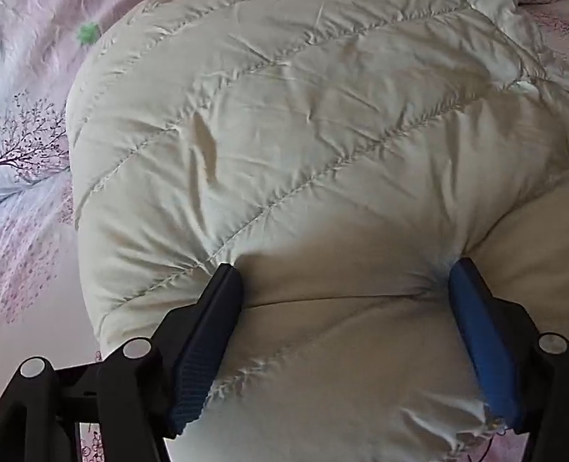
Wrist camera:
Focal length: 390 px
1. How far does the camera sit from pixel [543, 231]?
Approx. 10.3 cm
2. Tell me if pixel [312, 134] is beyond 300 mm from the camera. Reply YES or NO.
NO
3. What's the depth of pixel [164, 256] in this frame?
Approx. 11.9 cm
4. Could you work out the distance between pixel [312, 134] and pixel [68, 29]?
Approx. 31.2 cm
